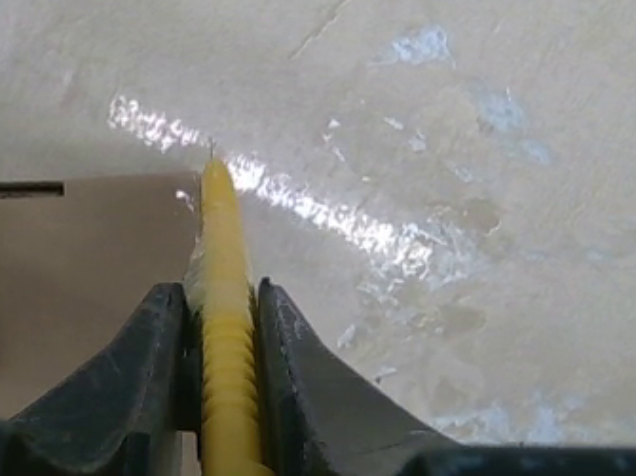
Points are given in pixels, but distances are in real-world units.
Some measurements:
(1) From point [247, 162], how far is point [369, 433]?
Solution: 18 cm
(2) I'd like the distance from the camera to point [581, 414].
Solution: 28 cm
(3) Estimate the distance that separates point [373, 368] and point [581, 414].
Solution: 8 cm
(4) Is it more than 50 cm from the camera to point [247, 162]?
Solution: nope
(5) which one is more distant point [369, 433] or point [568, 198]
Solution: point [568, 198]
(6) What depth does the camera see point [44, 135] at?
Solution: 24 cm
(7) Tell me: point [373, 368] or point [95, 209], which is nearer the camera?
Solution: point [95, 209]
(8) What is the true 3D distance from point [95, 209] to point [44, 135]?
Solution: 5 cm
